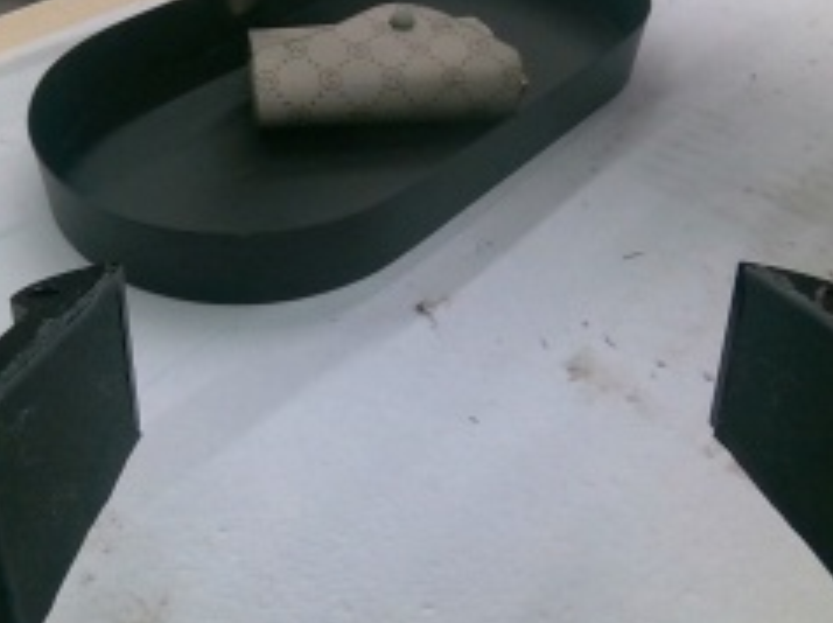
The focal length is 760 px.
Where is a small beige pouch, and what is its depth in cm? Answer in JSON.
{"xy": [400, 64], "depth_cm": 29.9}
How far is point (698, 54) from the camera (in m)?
0.373
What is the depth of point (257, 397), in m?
0.219
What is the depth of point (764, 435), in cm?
9.5
